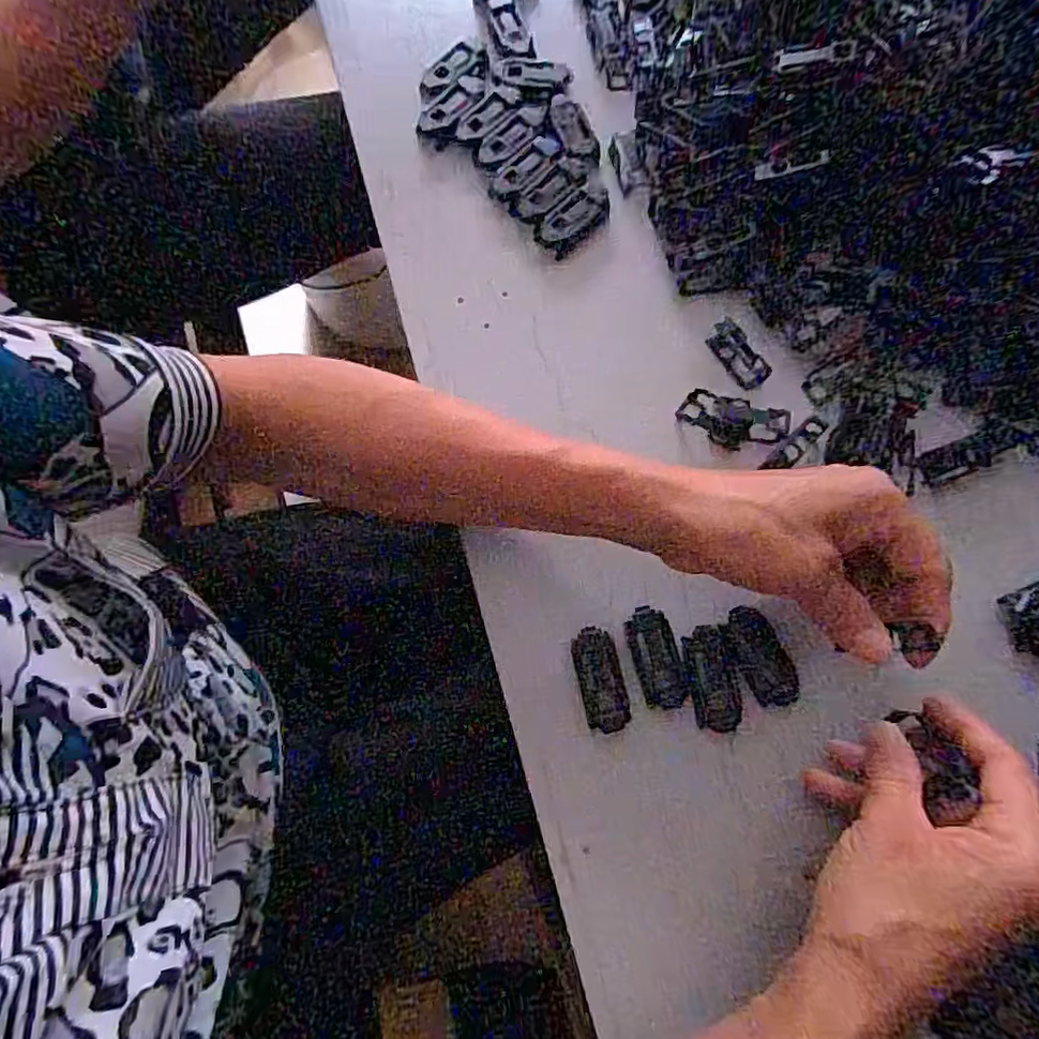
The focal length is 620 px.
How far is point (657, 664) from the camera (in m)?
0.312
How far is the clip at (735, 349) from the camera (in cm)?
35.5
